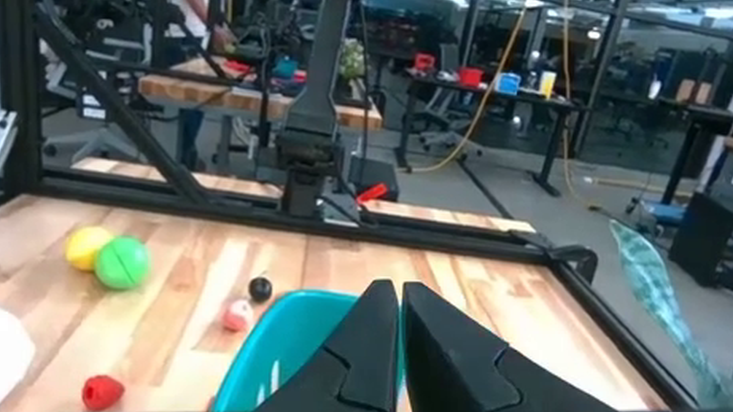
Distance of the spot at pixel x=701, y=328 from the lens, in feet? No need to be exact. Answer: 8 ft
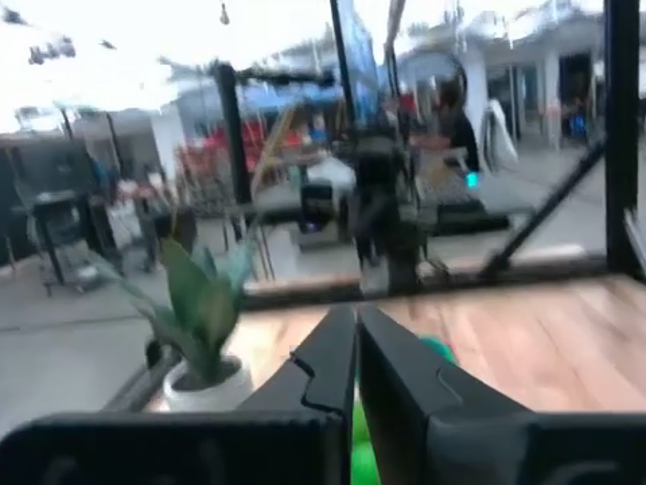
Distance of the spot at pixel x=393, y=291 from the lens, in feet? No need to be exact. Answer: 3 ft
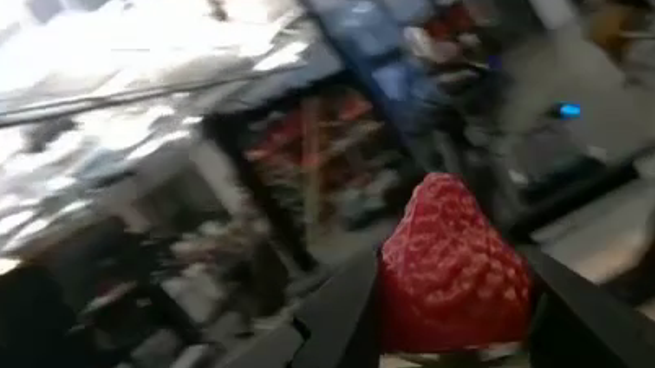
Distance of the spot at pixel x=25, y=235 from the lens, in feet? No need to be exact. Answer: 13 ft
